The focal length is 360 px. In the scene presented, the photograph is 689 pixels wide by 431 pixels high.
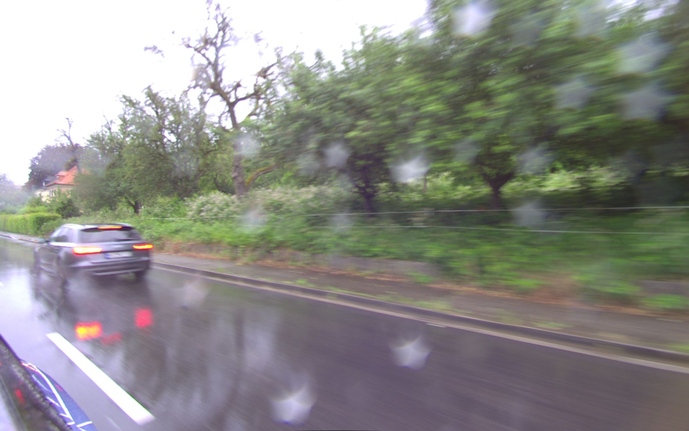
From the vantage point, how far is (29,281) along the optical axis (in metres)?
9.03

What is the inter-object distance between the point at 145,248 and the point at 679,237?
9370 mm

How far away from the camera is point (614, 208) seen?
8.58m

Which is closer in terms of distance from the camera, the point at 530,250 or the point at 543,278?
the point at 543,278

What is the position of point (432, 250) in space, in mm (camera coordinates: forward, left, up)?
(7473, -1948, -737)

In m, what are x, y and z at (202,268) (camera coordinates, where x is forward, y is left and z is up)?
(9.76, 3.71, -1.44)

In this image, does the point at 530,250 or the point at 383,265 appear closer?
the point at 530,250

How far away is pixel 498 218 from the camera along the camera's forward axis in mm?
9589

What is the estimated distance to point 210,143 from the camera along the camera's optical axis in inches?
878

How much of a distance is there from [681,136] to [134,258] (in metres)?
11.3

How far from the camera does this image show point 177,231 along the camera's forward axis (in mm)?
16041

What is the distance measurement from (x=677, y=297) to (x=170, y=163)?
21.0 meters

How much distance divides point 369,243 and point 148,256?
16.2 ft

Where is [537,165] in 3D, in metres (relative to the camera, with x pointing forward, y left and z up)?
(9.78, -5.40, 1.31)

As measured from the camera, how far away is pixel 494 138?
600 centimetres

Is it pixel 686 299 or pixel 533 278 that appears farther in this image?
pixel 533 278

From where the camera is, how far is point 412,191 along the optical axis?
1428 cm

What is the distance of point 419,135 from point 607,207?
18.3ft

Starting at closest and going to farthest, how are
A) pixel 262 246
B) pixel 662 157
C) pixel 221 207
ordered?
pixel 662 157 → pixel 262 246 → pixel 221 207

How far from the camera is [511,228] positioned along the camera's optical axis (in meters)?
8.06

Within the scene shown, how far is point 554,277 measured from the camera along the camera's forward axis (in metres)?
5.79

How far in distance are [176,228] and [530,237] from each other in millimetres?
13801

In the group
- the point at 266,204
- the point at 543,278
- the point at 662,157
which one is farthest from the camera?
the point at 266,204
